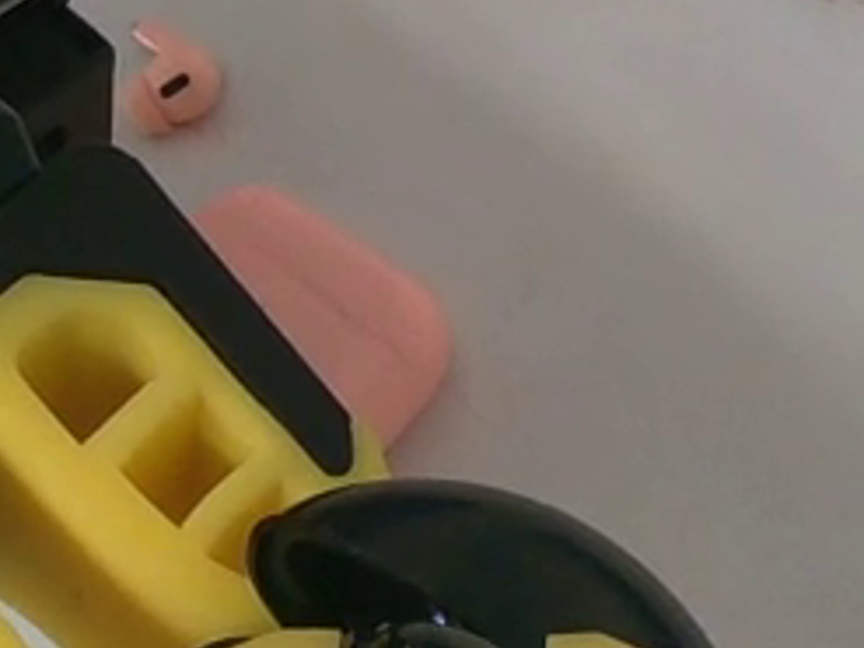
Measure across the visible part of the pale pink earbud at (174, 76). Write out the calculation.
Actual size ≈ 2.2 cm
Edge pixels: (169, 130), (179, 32)
Apparent size = √((179 − 169)² + (130 − 32)²) = 99 px
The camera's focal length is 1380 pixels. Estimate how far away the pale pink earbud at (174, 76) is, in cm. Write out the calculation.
Depth = focal length × actual size ÷ apparent size = 1380 × 2.2 ÷ 99 = 30.7 cm
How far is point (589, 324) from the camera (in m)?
0.25
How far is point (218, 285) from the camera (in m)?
0.13
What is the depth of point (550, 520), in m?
0.11
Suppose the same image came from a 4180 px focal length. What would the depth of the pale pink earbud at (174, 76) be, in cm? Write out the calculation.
Depth = focal length × actual size ÷ apparent size = 4180 × 2.2 ÷ 99 = 92.9 cm
